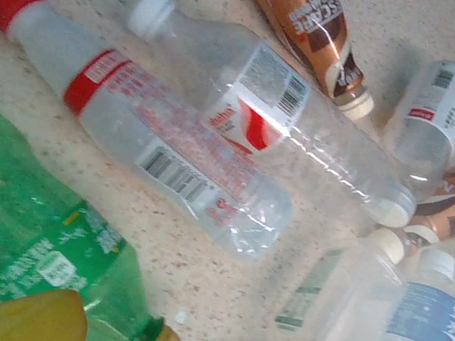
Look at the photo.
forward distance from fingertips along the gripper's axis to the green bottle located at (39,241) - 67 millimetres
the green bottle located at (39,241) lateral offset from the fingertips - left: 103 millimetres
